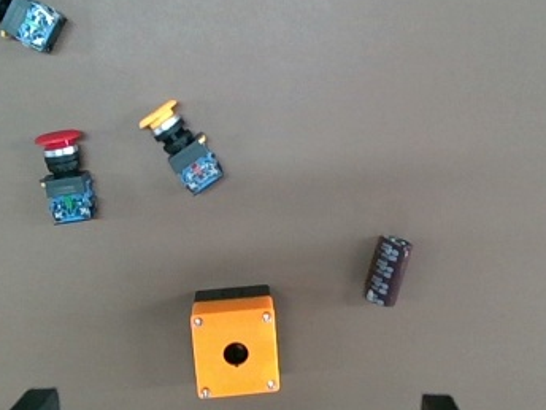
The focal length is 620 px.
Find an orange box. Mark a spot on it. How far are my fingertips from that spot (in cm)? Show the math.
Where the fingertips would meet: pixel (246, 409), depth ≈ 16.4 cm
Orange box: pixel (235, 345), depth ≈ 54.4 cm
Forward = object depth − fingertip depth = 54.4 − 16.4 = 38.0 cm
Right of the fingertips ≈ -3.4 cm
Down from the fingertips ≈ 8.2 cm
Total distance = √(forward² + right² + down²) = √(38.0² + (-3.4)² + 8.2²) = 39.0 cm
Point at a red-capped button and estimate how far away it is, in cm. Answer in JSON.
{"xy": [57, 139], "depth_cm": 52.2}
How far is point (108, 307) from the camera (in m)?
0.577
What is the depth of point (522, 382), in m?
0.628
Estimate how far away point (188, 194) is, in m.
0.564
